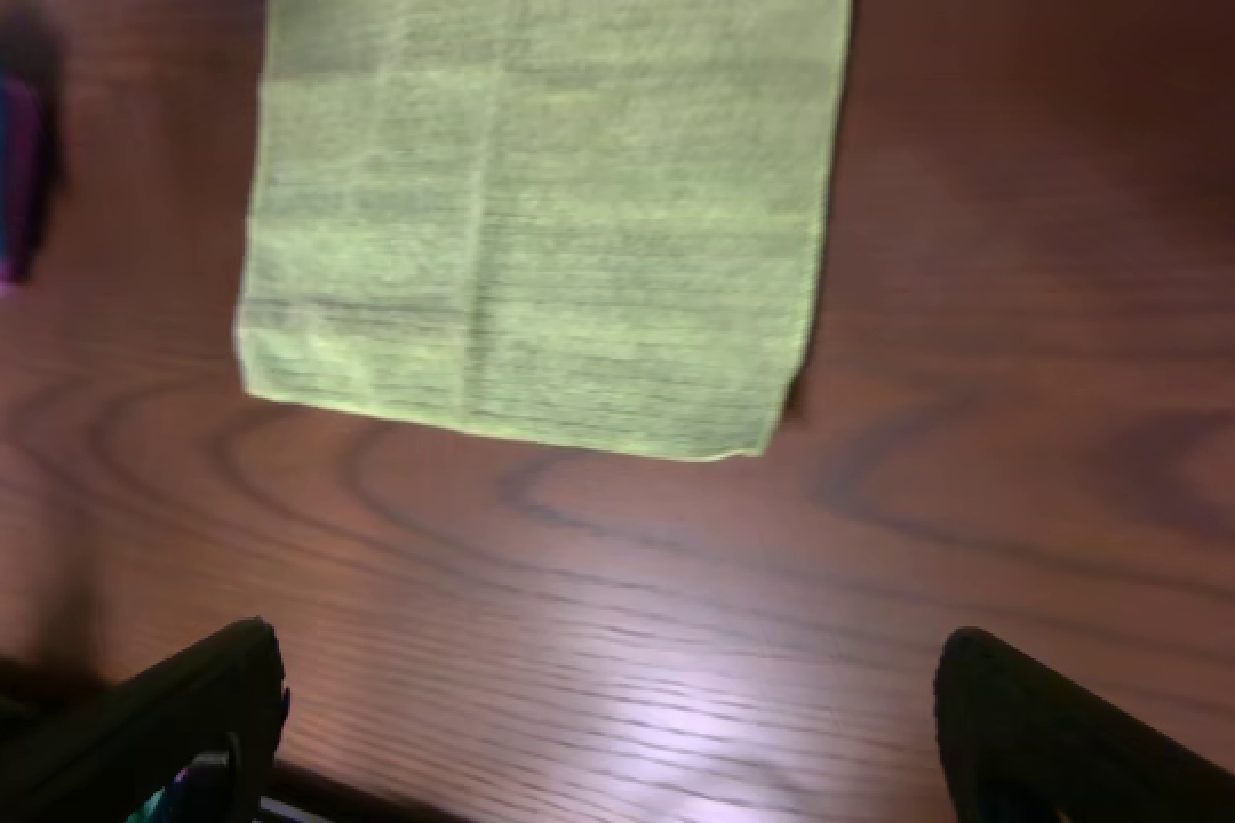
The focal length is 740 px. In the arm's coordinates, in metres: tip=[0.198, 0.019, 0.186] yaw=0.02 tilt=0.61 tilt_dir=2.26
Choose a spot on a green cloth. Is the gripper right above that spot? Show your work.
Green cloth: at (536, 206)
Going straight down, the gripper lands at: (817, 521)
Error right in the image ≈ -0.120 m
Error up in the image ≈ 0.132 m
Image right, in the arm's axes = (cos(yaw), sin(yaw)) = (cos(0.02), sin(0.02)) = (1.000, 0.020)
Image up, in the arm's axes = (-sin(yaw), cos(yaw)) = (-0.020, 1.000)
Move = error right * image right + error up * image up = -0.120 * (1.000, 0.020) + 0.132 * (-0.020, 1.000) = (-0.123, 0.130) m
Goal = tip + move = (0.198, 0.019) + (-0.123, 0.130) = (0.075, 0.149) m
Distance to move = sqrt((-0.123)^2 + 0.130^2) = 0.179 m
Lined up (within 0.02 m)? 0.179 >= 0.02, so no
